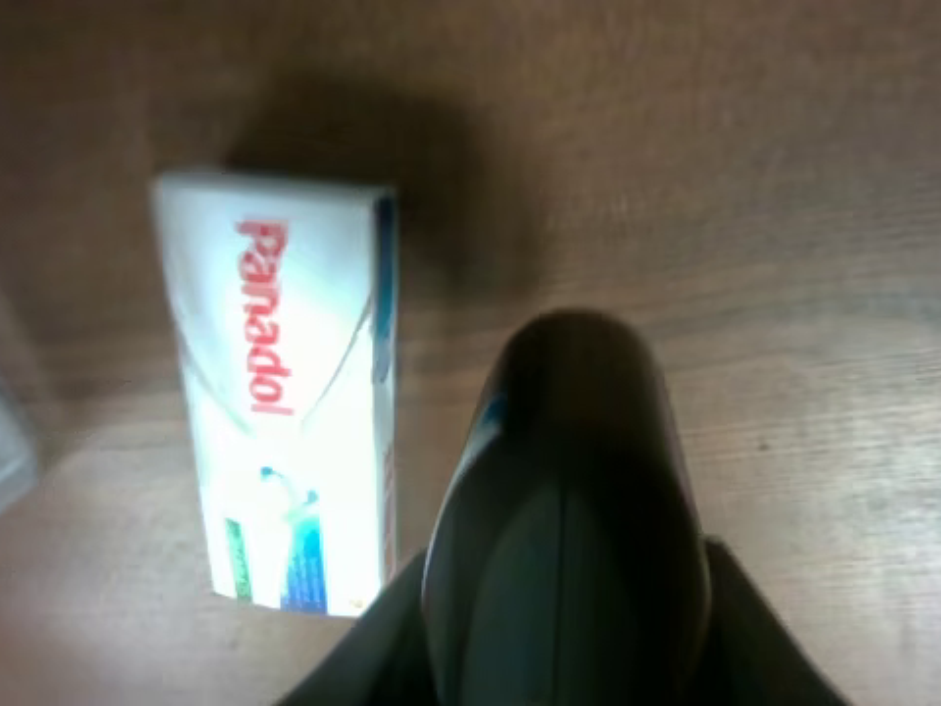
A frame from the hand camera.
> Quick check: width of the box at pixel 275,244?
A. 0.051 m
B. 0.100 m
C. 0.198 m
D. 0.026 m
A.
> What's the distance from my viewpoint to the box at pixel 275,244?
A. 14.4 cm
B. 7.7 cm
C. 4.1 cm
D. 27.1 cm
A.
